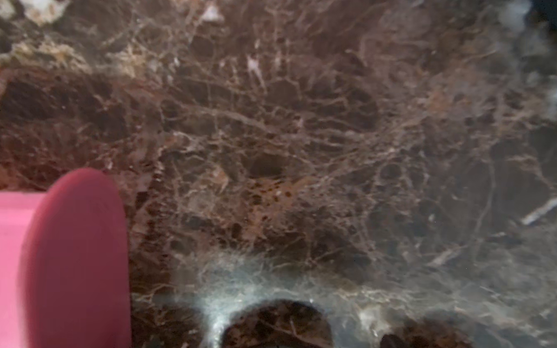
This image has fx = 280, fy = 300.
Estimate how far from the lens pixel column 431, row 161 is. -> 10.8 cm
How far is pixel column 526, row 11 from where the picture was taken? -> 10.5 cm
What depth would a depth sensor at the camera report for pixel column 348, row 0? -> 10.1 cm
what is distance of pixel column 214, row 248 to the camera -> 10.7 cm
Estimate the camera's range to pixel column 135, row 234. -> 10.4 cm
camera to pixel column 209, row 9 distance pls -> 9.8 cm
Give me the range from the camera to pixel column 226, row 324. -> 11.1 cm
